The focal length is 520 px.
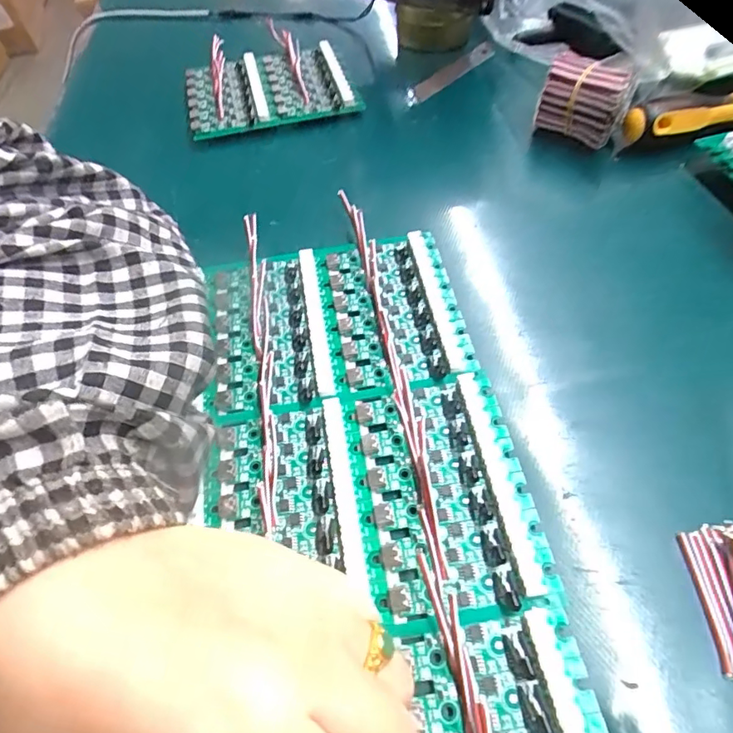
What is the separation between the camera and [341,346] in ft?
0.86

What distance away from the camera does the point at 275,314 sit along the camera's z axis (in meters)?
0.28

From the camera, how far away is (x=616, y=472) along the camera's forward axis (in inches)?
8.53

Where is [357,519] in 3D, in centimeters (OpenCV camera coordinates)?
(-0.4, 6.2, 21.3)

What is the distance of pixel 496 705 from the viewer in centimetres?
17.4

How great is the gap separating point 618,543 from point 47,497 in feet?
0.65

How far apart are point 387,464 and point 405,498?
0.02m

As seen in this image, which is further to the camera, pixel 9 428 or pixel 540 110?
pixel 540 110

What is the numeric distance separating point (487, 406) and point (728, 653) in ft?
0.39

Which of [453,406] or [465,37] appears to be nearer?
[453,406]

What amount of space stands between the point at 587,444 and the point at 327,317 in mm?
139

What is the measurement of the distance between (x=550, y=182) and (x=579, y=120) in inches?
3.03

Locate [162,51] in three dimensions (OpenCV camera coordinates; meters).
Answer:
(-0.198, -0.305, 0.506)

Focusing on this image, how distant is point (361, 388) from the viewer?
249 millimetres

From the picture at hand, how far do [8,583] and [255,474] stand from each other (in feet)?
0.35

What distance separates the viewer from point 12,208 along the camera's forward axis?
8.74 inches

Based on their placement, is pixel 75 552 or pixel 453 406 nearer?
pixel 75 552

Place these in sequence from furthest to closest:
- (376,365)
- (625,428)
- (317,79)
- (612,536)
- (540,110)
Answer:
(317,79)
(540,110)
(376,365)
(625,428)
(612,536)

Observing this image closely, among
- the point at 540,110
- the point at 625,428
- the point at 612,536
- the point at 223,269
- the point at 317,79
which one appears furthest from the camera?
the point at 317,79

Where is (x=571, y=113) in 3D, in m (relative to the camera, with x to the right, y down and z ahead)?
(0.128, -0.158, 0.326)

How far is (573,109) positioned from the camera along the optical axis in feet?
1.06

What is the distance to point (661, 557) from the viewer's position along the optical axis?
20.0 cm

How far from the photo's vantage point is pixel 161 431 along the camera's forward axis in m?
0.18
